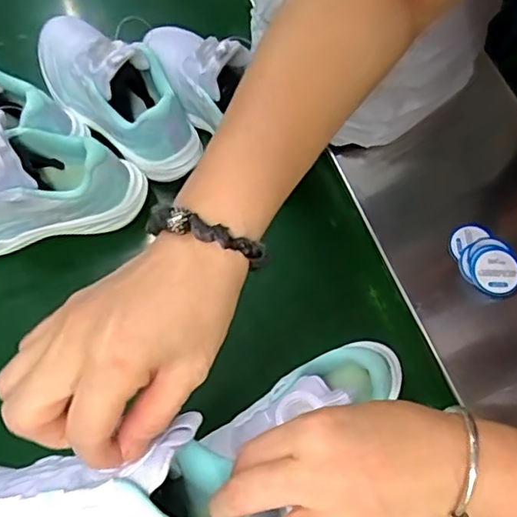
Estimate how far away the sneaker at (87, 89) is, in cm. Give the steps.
Opposite edges: (42, 26), (200, 158)
Real size across the line of sight ≈ 22.3 cm
Apparent size = √((200 − 42)² + (158 − 26)²) = 206 px
Focal length ≈ 560 px
Distance from the camera = focal length × real size ÷ apparent size = 560 × 22.3 ÷ 206 = 60.6 cm
